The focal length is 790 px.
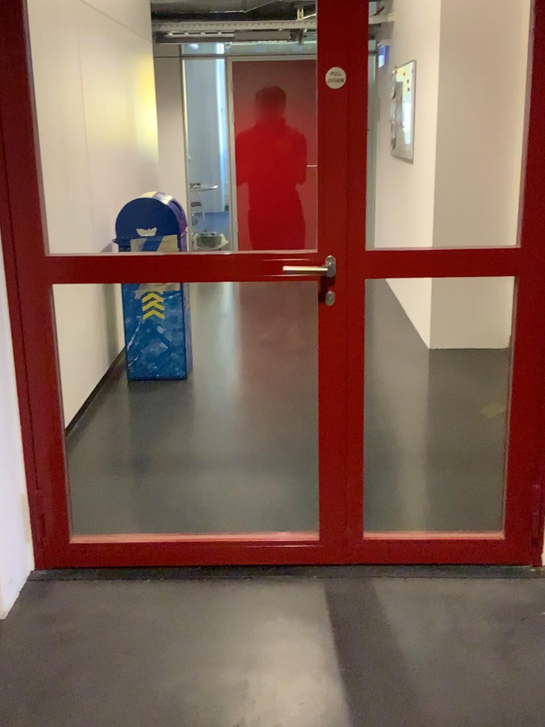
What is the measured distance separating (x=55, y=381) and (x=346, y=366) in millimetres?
1009

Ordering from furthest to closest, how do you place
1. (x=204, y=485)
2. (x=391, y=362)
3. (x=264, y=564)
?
1. (x=391, y=362)
2. (x=204, y=485)
3. (x=264, y=564)

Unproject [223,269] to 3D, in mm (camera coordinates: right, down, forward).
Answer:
(-153, -295, 2480)

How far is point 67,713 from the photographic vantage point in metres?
2.13

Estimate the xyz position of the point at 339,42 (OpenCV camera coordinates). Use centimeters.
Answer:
(19, -94, 227)

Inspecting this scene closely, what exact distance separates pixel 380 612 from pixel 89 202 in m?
2.71

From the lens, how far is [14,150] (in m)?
2.37

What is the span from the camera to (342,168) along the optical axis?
237 centimetres

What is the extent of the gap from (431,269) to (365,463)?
4.42 feet

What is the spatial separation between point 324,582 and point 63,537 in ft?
2.94

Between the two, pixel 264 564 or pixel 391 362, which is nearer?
pixel 264 564

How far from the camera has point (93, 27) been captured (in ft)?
13.8

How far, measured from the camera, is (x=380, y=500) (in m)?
3.25

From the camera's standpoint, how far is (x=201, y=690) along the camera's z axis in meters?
2.20

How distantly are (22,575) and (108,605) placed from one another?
332 mm

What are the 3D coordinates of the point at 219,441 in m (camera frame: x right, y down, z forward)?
(-0.26, 0.37, 3.88)

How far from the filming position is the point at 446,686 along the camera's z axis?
219cm

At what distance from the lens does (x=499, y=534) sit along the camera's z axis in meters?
2.81

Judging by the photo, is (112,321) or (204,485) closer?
(204,485)

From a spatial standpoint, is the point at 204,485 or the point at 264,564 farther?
the point at 204,485

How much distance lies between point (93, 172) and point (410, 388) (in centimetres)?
210

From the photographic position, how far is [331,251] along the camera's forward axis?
244cm

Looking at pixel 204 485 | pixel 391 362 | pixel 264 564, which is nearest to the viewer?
pixel 264 564
